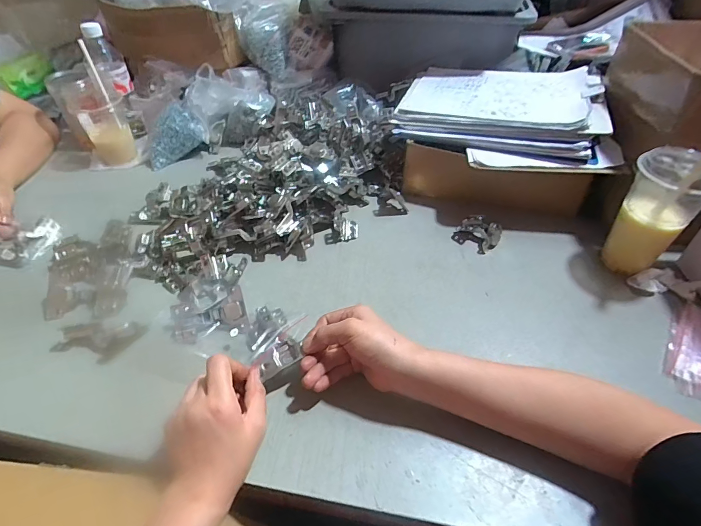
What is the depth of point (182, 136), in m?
0.756
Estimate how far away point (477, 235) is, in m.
0.605
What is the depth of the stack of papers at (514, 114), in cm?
66.6
